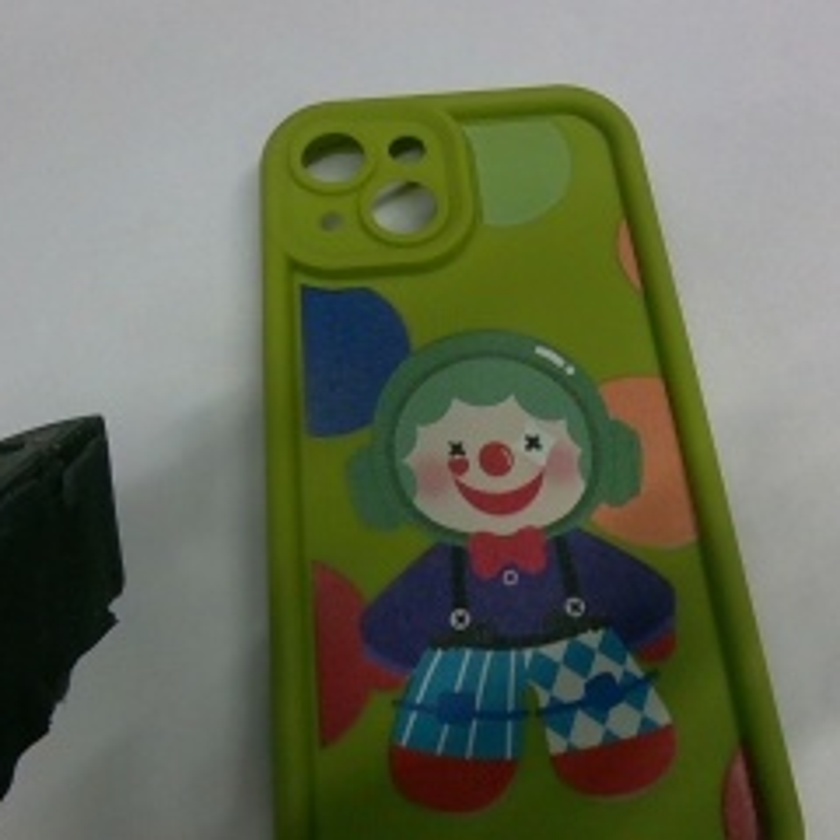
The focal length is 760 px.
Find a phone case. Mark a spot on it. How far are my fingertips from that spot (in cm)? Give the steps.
Where the fingertips would meet: pixel (485, 472), depth ≈ 11.4 cm
Phone case: pixel (519, 684), depth ≈ 11.6 cm
Forward = object depth - fingertip depth = 11.6 - 11.4 = 0.2 cm
Right of the fingertips ≈ 0.6 cm
Down from the fingertips ≈ 3.3 cm
Straight-line distance = √(forward² + right² + down²) = √(0.2² + 0.6² + 3.3²) = 3.4 cm
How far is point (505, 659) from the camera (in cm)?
11.7
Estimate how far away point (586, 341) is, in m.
0.137
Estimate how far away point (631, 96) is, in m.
0.170
